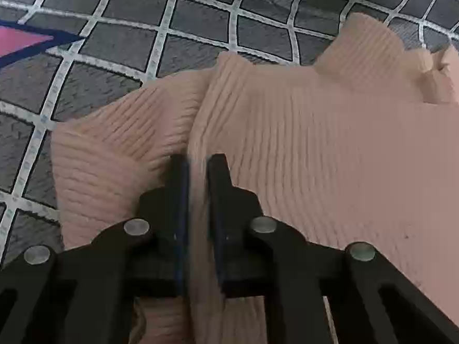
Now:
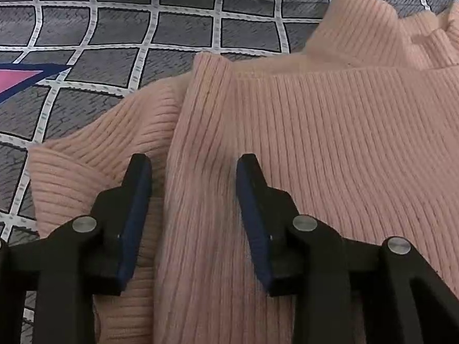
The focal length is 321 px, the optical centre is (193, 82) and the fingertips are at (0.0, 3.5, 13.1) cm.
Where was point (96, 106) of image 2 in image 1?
[113, 87]
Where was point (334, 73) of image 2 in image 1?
[342, 93]
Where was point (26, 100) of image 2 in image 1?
[35, 68]
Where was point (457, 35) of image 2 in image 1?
[448, 77]
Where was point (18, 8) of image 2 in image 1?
out of view
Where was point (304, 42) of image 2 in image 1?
[315, 56]
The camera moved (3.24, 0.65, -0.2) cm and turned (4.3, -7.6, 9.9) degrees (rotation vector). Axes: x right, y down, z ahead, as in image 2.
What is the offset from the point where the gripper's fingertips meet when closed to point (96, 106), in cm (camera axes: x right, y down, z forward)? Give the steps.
In image 1: (113, 87)
Lens distortion: small
With the camera's turn undone = (113, 87) rotated by (-4.3, 7.6, -9.9) degrees = (161, 121)
Shift in x = 161 − 96 = 65 px
Pixels from centre = 161 − 193 = -32 px
Depth = (focal length × move right − pixels from centre × move ahead) ÷ shift = (321 × 3.24 − (-32) × (-0.2)) ÷ 65 = (1040.04 − 6.4) ÷ 65 = 1033.64 ÷ 65 = 15.9 cm
Right of the camera = (x − centre x) × depth ÷ focal length = (96 − 193) × 15.9 ÷ 321 = -4.8 cm
Down from the camera = (y − centre y) × depth ÷ focal length = (106 − 82) × 15.9 ÷ 321 = 1.2 cm
Offset = (right, down, depth) − fingertips = (-4.8, 1.2, 15.9) − (0.0, 3.5, 13.1) = (-4.8, -2.3, 2.8) cm
Between the fingers? no
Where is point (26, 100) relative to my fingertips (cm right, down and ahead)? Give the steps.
In image 1: (35, 68)
Lens distortion: too large to triangulate
Depth by eye ≈ 15.7 cm
Right of the camera ≈ -9.0 cm
Down from the camera ≈ 0.9 cm
Offset = (right, down, depth) − fingertips = (-9.0, 0.9, 15.7) − (0.0, 3.5, 13.1) = (-9.0, -2.6, 2.6) cm
Between the fingers? no
